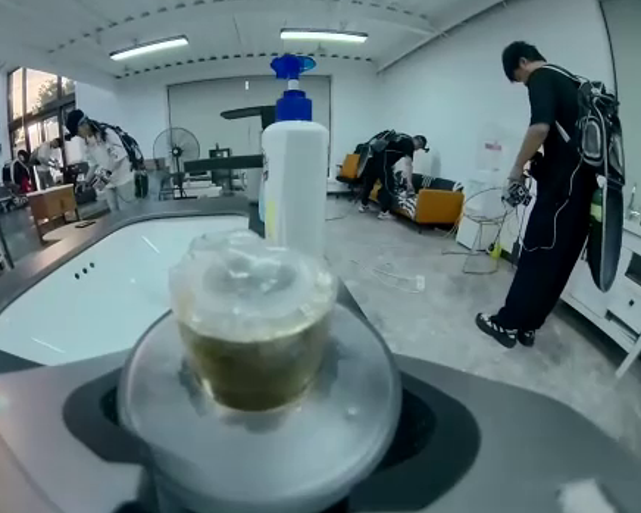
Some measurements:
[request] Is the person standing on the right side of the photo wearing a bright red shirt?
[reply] No, that person's shirt is black.
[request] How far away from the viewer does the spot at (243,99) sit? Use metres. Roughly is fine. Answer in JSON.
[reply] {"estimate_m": 3.8}
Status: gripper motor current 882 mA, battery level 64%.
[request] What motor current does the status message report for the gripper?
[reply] The gripper motor current is reported as 882 mA.
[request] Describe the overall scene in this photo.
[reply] A wide-angle view shows a bright room with white walls, a grey floor and ceiling strip lights, where several people wearing backpacks are at work. In the foreground, a translucent rounded object sits on a round grey surface, next to a white basin and a white pump container with a blue top. An orange sofa and a standing fan can be seen further back.
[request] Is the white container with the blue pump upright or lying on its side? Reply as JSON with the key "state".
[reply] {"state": "upright"}
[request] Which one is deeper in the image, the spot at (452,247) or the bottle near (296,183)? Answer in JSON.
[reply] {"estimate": "spot at (452,247)"}
